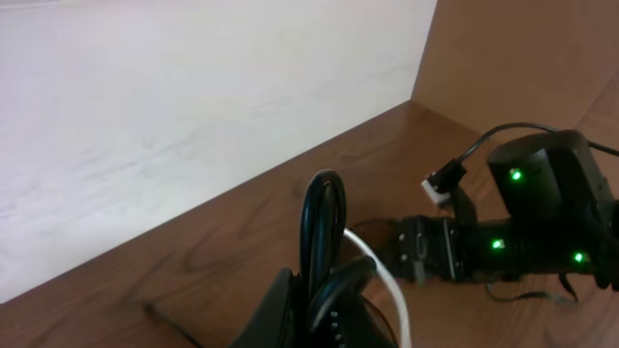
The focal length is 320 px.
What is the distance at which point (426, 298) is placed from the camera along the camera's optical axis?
1.566 ft

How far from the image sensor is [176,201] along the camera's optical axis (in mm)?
541

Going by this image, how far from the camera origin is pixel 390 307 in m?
0.462

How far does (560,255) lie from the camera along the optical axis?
10.38 inches

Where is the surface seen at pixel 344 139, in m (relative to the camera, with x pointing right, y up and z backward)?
(0.082, 0.087, -0.789)

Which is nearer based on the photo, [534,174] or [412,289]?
[534,174]

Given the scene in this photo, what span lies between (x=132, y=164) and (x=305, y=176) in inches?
13.06

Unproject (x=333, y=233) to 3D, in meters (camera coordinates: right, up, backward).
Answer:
(0.006, -0.017, -0.092)

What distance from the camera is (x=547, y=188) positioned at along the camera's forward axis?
253mm

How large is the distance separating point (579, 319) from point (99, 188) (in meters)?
0.730

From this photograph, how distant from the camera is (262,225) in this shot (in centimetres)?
56.1

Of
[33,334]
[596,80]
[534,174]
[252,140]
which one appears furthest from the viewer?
[596,80]

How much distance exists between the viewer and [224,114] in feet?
1.700

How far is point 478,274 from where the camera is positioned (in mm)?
314

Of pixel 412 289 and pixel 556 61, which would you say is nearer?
pixel 412 289

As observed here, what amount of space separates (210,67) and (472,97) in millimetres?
689

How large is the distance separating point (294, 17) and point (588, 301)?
2.156ft
